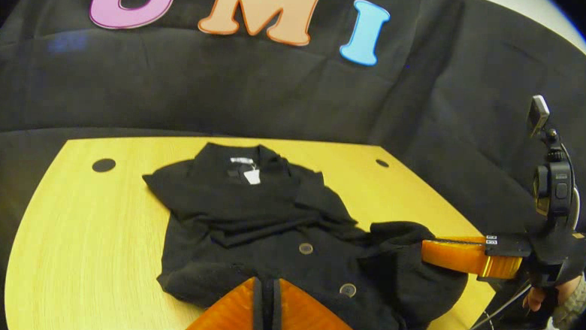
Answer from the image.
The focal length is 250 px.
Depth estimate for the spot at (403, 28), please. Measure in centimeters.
Maybe 66.5 cm.

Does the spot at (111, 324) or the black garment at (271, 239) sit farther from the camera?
That's the black garment at (271, 239).

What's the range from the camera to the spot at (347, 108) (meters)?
Close to 0.785 m.

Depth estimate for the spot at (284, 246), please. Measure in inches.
About 12.4 in from the camera.

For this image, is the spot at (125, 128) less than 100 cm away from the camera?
Yes.

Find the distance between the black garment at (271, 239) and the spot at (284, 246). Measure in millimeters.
Looks like 21 mm.

